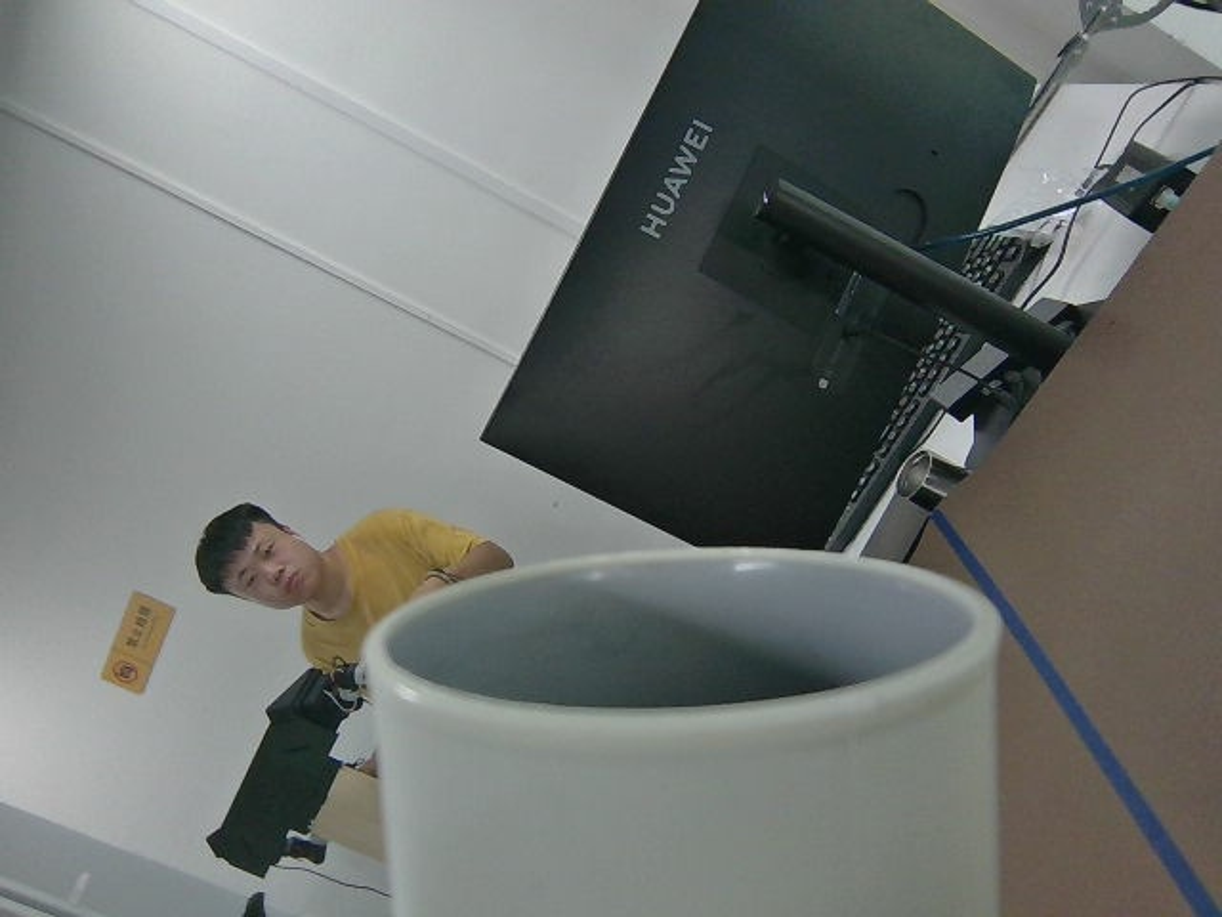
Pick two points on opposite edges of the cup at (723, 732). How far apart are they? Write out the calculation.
Real span ≈ 8.4 cm
Edge pixels: (377, 732), (993, 732)
Span in the image = 993 − 377 = 616 px
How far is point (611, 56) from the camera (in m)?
2.338
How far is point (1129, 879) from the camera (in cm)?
40.1
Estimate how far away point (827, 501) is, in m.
0.783
